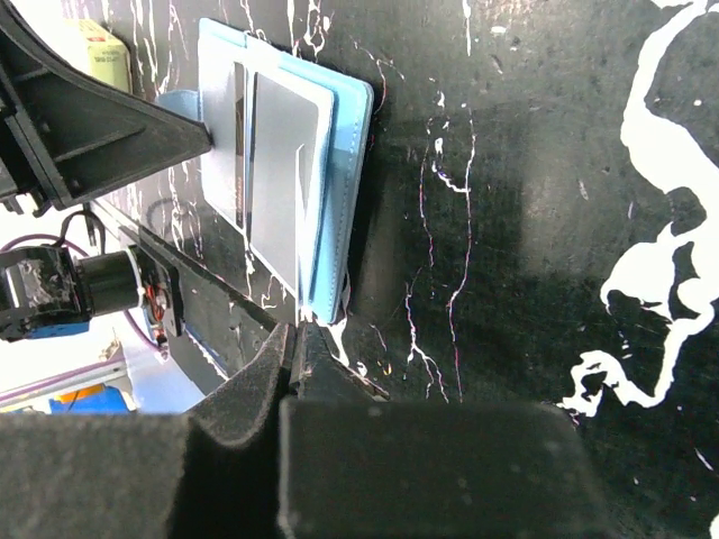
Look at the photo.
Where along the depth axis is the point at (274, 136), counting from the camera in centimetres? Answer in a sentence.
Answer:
The image puts the point at (274, 136) at a depth of 20.9 cm.
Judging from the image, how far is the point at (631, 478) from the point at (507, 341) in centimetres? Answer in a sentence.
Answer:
Taking depth into account, the point at (631, 478) and the point at (507, 341) are 4.6 cm apart.
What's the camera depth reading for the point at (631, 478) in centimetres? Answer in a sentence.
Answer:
From where the picture was taken, the point at (631, 478) is about 12.9 cm away.
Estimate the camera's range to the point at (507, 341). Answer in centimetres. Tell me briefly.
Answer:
The depth at the point at (507, 341) is 15.1 cm.
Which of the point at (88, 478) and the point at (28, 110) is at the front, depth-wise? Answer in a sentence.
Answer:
Out of the point at (88, 478) and the point at (28, 110), closest to the camera is the point at (88, 478).
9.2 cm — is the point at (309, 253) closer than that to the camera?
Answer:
No
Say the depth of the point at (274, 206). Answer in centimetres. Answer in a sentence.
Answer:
The image puts the point at (274, 206) at a depth of 22.3 cm.
